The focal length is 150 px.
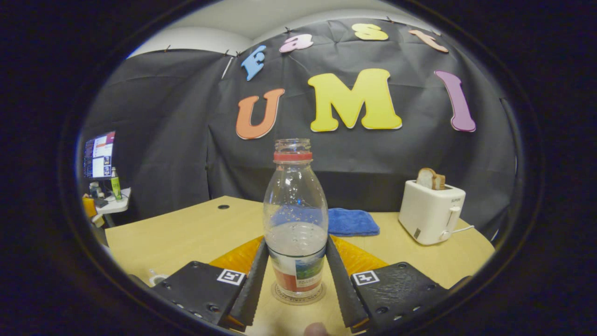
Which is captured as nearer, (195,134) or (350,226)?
(350,226)

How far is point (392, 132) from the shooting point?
0.44 m

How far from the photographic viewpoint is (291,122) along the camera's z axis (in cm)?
61.9

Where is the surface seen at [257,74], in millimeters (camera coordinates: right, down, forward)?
(-226, -709, 665)

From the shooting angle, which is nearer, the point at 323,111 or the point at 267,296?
the point at 267,296

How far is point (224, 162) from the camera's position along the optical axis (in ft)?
2.55

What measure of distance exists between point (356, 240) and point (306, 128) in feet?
1.63

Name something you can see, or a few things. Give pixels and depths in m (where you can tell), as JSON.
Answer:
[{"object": "white toaster", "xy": [431, 211]}, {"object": "folded blue cloth", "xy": [350, 222], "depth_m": 0.412}, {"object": "coaster", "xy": [298, 301]}, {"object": "water bottle", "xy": [295, 220]}]

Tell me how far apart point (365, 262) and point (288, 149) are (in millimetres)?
112

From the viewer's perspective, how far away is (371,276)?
65 millimetres

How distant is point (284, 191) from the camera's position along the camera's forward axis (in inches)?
4.47

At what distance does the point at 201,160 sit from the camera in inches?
32.28

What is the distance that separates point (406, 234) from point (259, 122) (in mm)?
781

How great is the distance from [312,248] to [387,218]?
0.46 meters

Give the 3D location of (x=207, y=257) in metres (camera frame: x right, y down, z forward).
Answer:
(-0.203, 0.194, 0.267)

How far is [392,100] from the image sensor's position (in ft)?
1.34

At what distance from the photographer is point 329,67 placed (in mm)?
490

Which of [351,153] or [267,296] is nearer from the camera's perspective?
[267,296]
